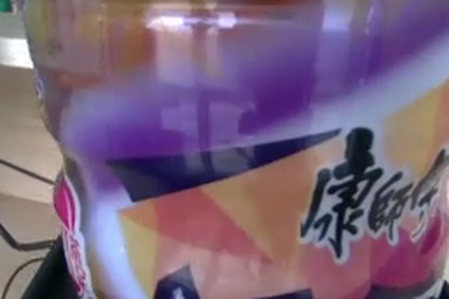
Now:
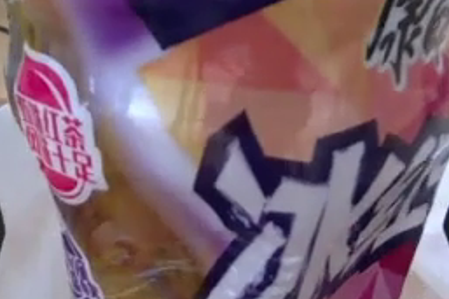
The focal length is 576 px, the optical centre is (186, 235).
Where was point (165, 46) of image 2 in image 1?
moved
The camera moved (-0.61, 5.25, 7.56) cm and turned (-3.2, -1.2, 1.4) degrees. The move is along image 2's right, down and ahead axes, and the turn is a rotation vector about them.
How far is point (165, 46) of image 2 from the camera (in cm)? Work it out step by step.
Same point in image 1: it moved, so can't triangulate
Depth by eye ≈ 5.5 cm
